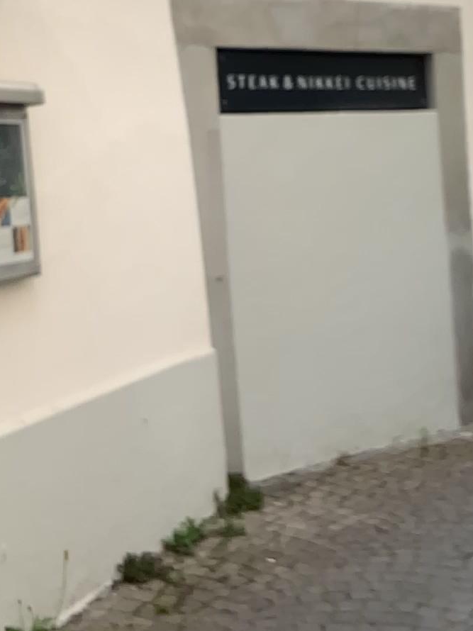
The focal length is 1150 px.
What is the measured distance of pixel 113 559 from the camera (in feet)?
13.1

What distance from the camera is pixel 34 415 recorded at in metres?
3.51

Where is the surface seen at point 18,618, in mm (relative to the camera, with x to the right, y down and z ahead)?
(-632, 867, 3398)

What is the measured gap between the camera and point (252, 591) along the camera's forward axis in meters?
3.80

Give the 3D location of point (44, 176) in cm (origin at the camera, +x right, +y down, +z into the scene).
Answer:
(-62, -44, 363)

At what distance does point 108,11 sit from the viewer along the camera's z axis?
411 centimetres

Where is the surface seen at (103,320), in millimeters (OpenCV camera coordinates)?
(-459, 17, 3957)

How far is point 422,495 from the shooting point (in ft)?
15.4

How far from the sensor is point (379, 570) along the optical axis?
3932mm

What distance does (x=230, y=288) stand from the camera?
16.2 ft

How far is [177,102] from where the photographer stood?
4.62 metres

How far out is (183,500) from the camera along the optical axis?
14.6ft
